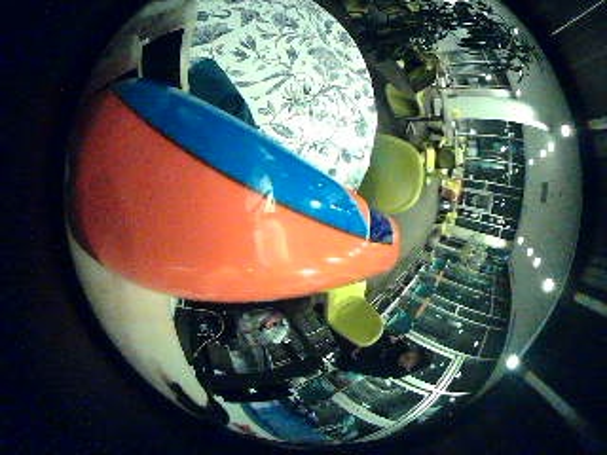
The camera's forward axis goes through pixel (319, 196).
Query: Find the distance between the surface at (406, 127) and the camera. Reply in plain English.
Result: It's about 2.32m away.
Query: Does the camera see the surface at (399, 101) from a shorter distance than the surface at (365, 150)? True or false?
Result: False.
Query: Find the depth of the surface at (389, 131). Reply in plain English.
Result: It's 2.00m away.
